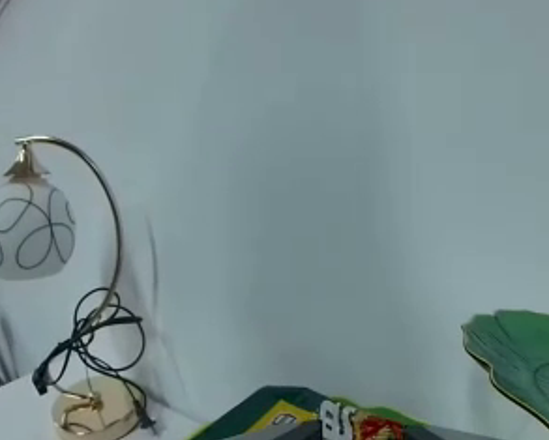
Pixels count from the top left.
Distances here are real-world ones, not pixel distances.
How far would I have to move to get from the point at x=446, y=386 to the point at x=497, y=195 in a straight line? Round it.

8 in

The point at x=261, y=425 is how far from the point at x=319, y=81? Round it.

12 in

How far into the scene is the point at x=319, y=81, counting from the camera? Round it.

11 in

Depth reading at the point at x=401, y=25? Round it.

9 in

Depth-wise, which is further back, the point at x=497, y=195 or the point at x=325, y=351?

the point at x=325, y=351

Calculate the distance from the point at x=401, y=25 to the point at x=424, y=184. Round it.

6 in

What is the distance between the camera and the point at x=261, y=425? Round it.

6 in

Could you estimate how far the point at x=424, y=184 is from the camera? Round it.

9 in

